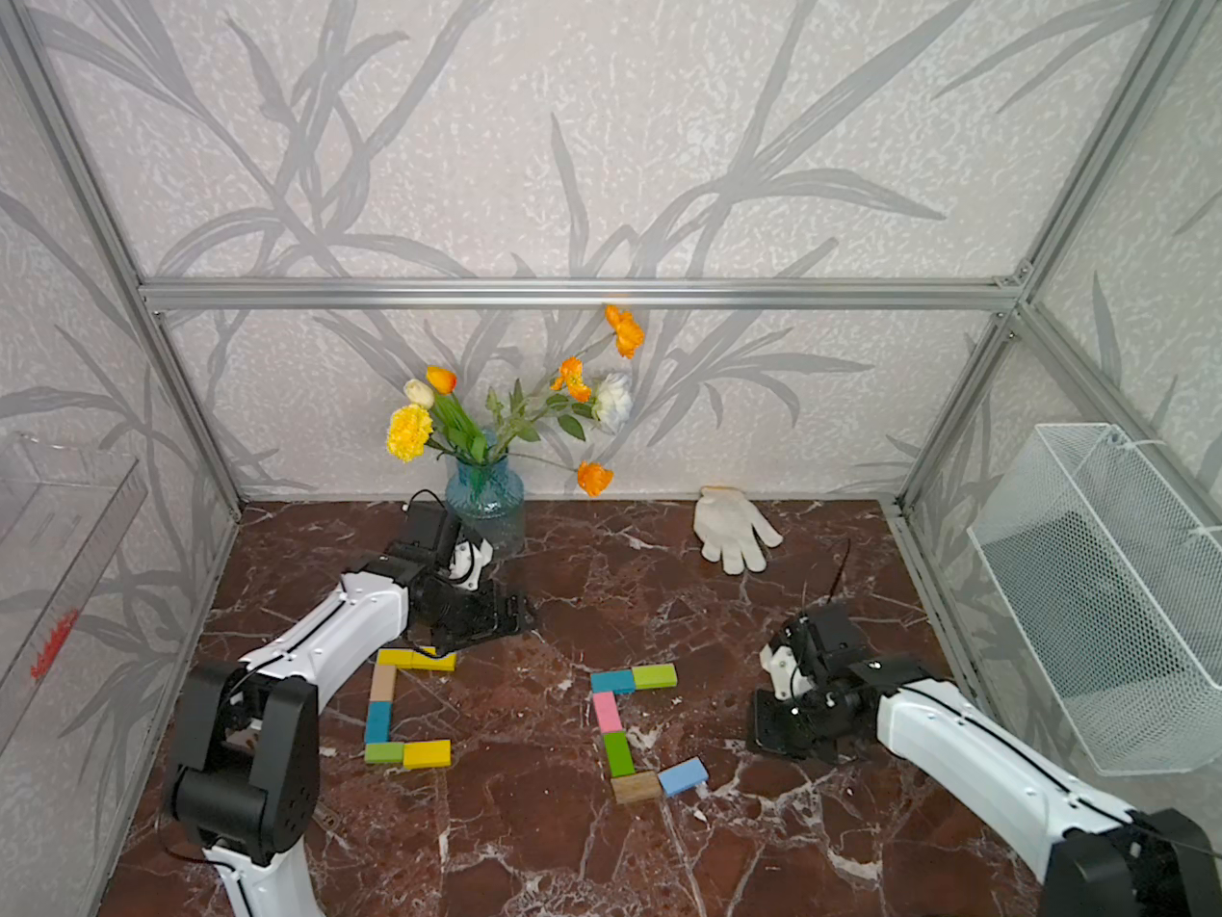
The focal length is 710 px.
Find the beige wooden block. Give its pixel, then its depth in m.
(381, 691), 0.992 m
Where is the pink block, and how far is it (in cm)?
(609, 716), 96.3 cm
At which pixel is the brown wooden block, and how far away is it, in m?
(638, 787), 0.895 m
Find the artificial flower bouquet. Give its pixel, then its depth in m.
(436, 420), 1.021 m
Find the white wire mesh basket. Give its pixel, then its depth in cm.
(1195, 676), 59.9 cm
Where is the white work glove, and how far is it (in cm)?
(725, 523), 119.6 cm
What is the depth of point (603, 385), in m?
0.991
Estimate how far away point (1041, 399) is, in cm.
96.2
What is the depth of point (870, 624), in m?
1.076
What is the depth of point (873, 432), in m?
1.179
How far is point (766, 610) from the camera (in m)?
1.092
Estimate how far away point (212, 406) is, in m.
1.116
